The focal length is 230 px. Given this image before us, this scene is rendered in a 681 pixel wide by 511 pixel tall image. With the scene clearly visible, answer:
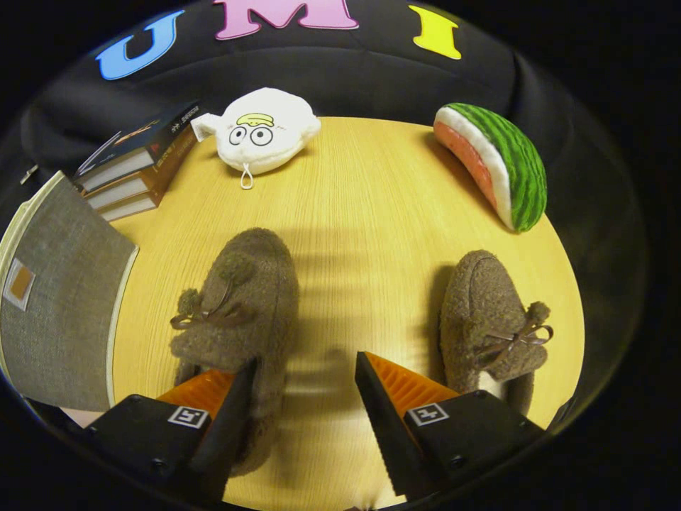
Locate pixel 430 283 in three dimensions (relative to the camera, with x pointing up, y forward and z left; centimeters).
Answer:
(-3.2, 22.8, -9.4)

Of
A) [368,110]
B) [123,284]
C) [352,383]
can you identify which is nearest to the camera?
[352,383]

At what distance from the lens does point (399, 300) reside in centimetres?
21.7

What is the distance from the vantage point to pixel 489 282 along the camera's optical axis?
0.551 ft

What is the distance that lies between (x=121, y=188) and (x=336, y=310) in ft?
1.192

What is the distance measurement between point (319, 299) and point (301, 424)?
0.138 m

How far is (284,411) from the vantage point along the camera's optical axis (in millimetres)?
156

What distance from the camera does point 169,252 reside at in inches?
9.46

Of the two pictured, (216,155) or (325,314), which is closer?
(325,314)

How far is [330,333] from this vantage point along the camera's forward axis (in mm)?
198

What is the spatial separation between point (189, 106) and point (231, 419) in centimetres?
54.4

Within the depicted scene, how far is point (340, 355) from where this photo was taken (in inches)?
7.36

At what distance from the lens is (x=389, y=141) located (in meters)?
0.390

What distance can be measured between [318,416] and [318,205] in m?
0.266

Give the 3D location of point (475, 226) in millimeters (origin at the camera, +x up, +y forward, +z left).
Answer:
(46, 276, -184)

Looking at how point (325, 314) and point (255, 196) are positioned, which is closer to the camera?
point (325, 314)

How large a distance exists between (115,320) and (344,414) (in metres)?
0.290

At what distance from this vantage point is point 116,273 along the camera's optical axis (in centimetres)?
18.9

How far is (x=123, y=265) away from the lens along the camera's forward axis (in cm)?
20.5

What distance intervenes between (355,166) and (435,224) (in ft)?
0.521

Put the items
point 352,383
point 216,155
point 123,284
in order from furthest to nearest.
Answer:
point 216,155
point 123,284
point 352,383

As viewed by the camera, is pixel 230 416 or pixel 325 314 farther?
pixel 325 314

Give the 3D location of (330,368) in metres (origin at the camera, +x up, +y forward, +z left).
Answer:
(-0.112, 0.180, 0.005)
